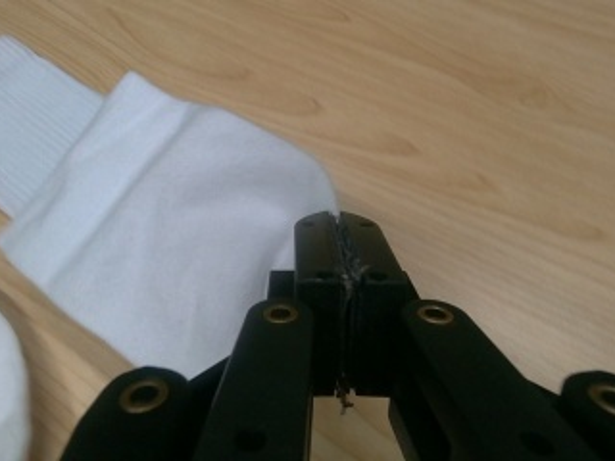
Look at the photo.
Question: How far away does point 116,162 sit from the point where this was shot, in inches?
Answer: I'd estimate 7.2in.

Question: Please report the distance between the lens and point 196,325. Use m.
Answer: Estimated at 0.149m.

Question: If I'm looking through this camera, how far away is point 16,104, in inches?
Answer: Roughly 8.0in from the viewpoint.

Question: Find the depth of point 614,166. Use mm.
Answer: It's 193mm away.

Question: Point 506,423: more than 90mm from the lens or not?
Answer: nope

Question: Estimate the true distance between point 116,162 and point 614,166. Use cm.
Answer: Best guess: 22.4cm.

